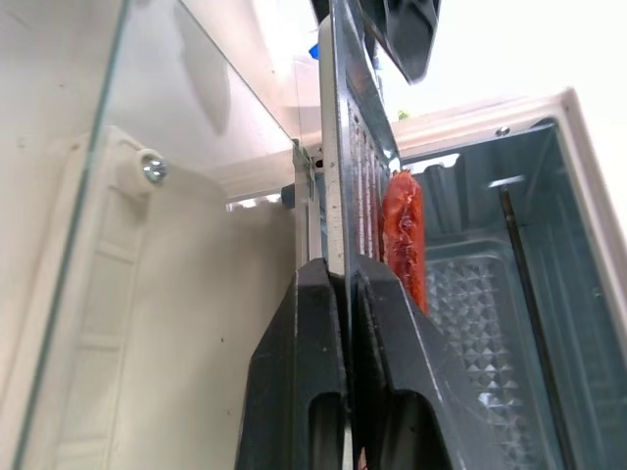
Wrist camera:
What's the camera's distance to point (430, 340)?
0.063 metres
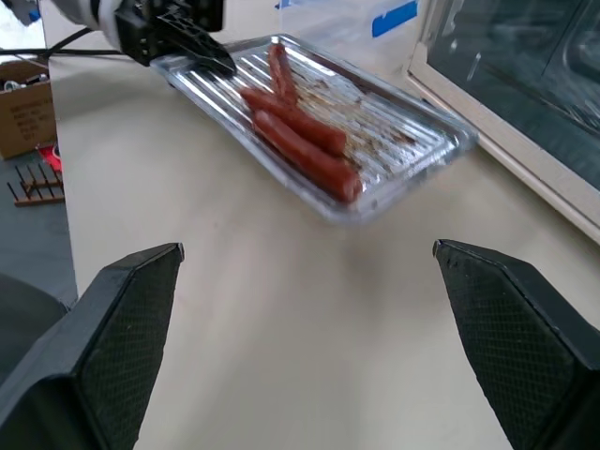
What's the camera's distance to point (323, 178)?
0.214 metres
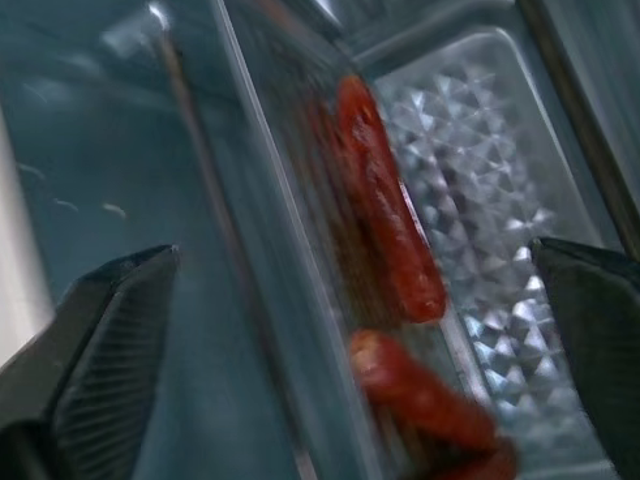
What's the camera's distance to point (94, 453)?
0.065 metres
